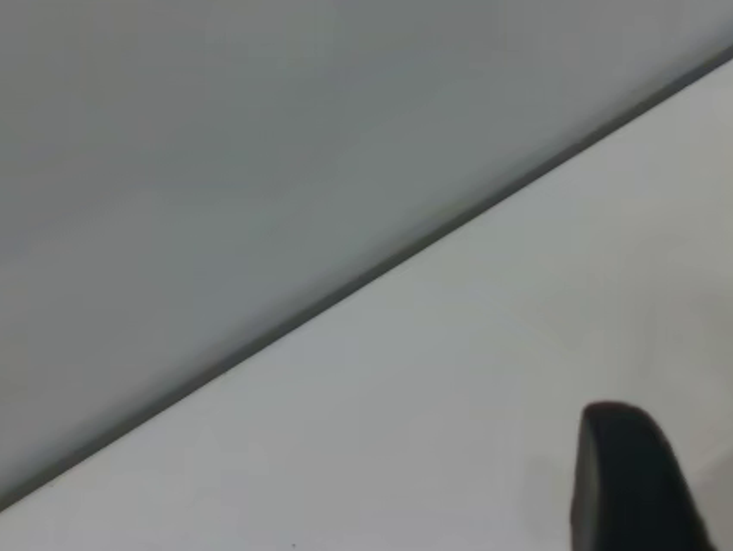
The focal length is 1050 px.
Need depth of the point at x=287, y=213 from the camera. In centimeters, please.
37.6
From the camera's point of view, is the point at x=732, y=258 or the point at x=313, y=9 farther away?
point at x=732, y=258
Can you see whether the point at x=78, y=299 or the point at x=268, y=410 is farther from the camera?
point at x=268, y=410
How much distance separates the camera from the point at x=451, y=524, in centimeters?
37.4
